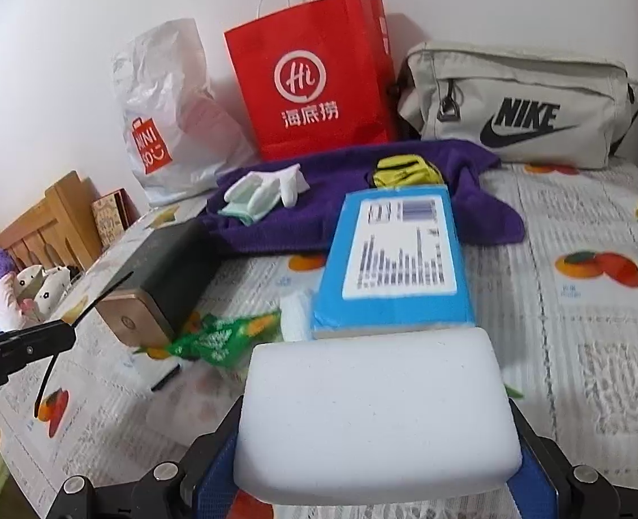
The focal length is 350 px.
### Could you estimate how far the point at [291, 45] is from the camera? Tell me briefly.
Estimated at 0.454 metres.

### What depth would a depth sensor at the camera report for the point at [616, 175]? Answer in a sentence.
It's 0.357 metres away.

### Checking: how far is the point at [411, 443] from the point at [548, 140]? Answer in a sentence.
It comes to 0.468 metres.

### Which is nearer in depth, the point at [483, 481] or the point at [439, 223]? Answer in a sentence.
It's the point at [483, 481].

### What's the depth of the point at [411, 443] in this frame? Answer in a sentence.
I'd say 0.075 metres.

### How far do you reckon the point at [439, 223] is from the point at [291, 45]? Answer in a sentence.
I get 0.397 metres.

